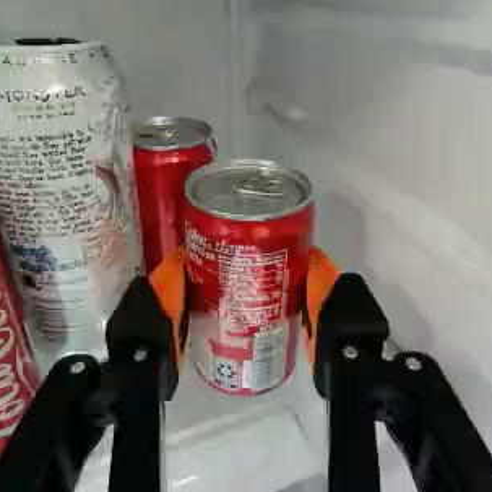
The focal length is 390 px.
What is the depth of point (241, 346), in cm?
16.8
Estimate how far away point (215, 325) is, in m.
0.166
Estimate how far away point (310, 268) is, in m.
0.171
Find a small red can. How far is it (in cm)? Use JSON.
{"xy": [247, 262], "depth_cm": 14.8}
